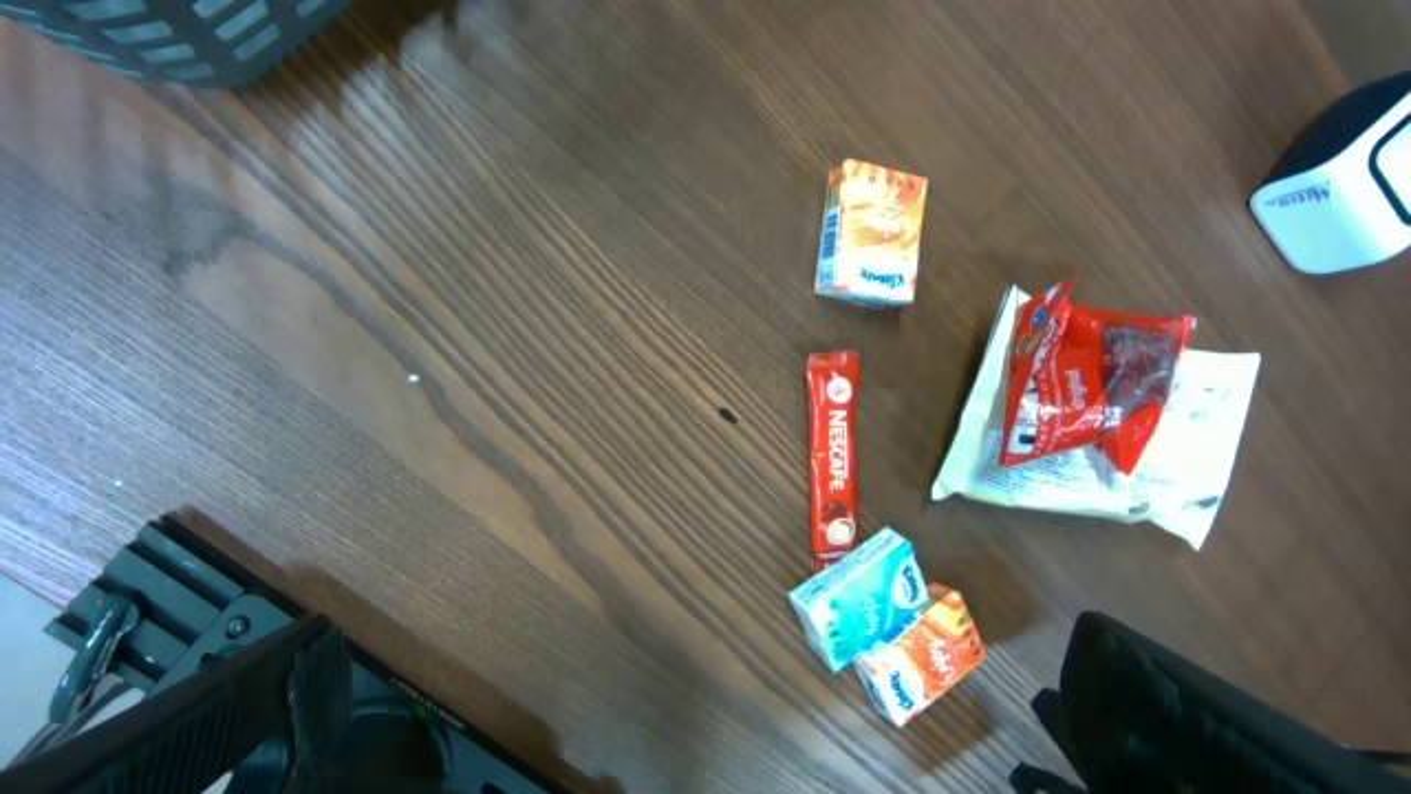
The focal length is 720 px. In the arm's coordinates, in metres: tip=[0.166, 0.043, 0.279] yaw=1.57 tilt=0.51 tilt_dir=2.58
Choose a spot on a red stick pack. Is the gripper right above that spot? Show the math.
Red stick pack: pixel (834, 367)
Where the gripper would land: (545, 446)
Gap right in the image ≈ 0.163 m
Gap up in the image ≈ 0.043 m
Image right, in the arm's axes = (cos(yaw), sin(yaw)) = (cos(1.57), sin(1.57)) = (0.001, 1.000)
Image up, in the arm's axes = (-sin(yaw), cos(yaw)) = (-1.000, 0.001)
Move = gap right × image right + gap up × image up = 0.163 × (0.001, 1.000) + 0.043 × (-1.000, 0.001) = (-0.043, 0.163) m
New position = tip + move = (0.166, 0.043) + (-0.043, 0.163) = (0.123, 0.206) m
Distance to move = √((-0.043)² + 0.163²) = 0.169 m
Lined up (within 0.02 m)? 0.169 ≥ 0.02, so no
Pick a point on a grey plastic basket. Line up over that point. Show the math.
Grey plastic basket: pixel (203, 43)
Where the gripper would land: (545, 446)
Gap right in the image ≈ -0.132 m
Gap up in the image ≈ 0.162 m
Image right, in the arm's axes = (cos(yaw), sin(yaw)) = (cos(1.57), sin(1.57)) = (0.001, 1.000)
Image up, in the arm's axes = (-sin(yaw), cos(yaw)) = (-1.000, 0.001)
Move = gap right × image right + gap up × image up = -0.132 × (0.001, 1.000) + 0.162 × (-1.000, 0.001) = (-0.162, -0.132) m
New position = tip + move = (0.166, 0.043) + (-0.162, -0.132) = (0.004, -0.089) m
Distance to move = √((-0.162)² + (-0.132)²) = 0.209 m
Lined up to begin with (within 0.02 m)? 0.209 ≥ 0.02, so no
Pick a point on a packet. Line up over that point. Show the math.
Packet: pixel (860, 603)
Where the gripper would land: (545, 446)
Gap right in the image ≈ 0.170 m
Gap up in the image ≈ -0.089 m
Image right, in the arm's axes = (cos(yaw), sin(yaw)) = (cos(1.57), sin(1.57)) = (0.001, 1.000)
Image up, in the arm's axes = (-sin(yaw), cos(yaw)) = (-1.000, 0.001)
Move = gap right × image right + gap up × image up = 0.170 × (0.001, 1.000) + (-0.089) × (-1.000, 0.001) = (0.089, 0.170) m
New position = tip + move = (0.166, 0.043) + (0.089, 0.170) = (0.255, 0.213) m
Distance to move = √(0.089² + 0.170²) = 0.192 m
Lined up to begin with (within 0.02 m)? 0.192 ≥ 0.02, so no
